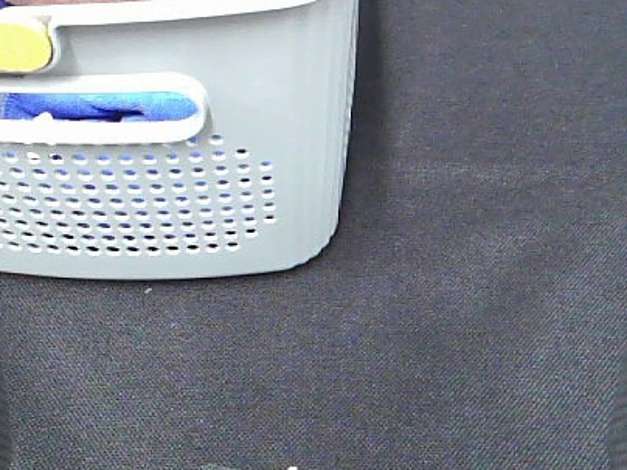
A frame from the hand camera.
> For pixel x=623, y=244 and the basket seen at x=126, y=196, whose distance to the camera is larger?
Pixel x=623, y=244 is more distant.
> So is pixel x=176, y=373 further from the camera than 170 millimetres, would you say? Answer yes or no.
Yes
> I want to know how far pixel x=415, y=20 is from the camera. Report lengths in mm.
The depth is 565 millimetres.
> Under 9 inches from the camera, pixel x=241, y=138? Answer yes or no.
No
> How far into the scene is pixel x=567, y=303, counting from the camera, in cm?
41.7 centimetres or so.
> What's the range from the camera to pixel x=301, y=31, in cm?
Around 29.0 centimetres.
